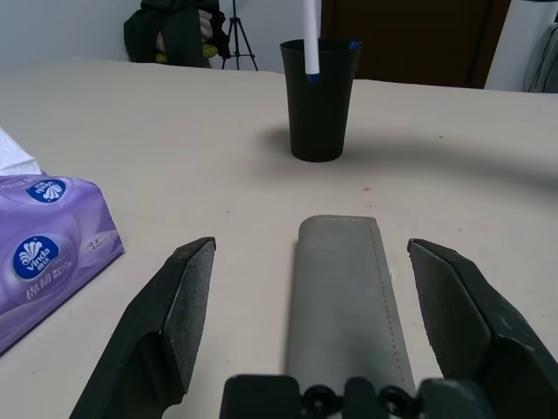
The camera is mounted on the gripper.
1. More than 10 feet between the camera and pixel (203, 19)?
Nope
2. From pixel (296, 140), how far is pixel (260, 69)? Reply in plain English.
The distance from pixel (296, 140) to pixel (260, 69) is 7.1 feet.
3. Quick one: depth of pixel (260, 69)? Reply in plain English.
The distance between the lens and pixel (260, 69) is 7.7 feet.
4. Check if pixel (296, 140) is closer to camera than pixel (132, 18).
Yep
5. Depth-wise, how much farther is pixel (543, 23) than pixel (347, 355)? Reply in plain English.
The distance from the camera to pixel (543, 23) exceeds that to pixel (347, 355) by 4.6 feet.
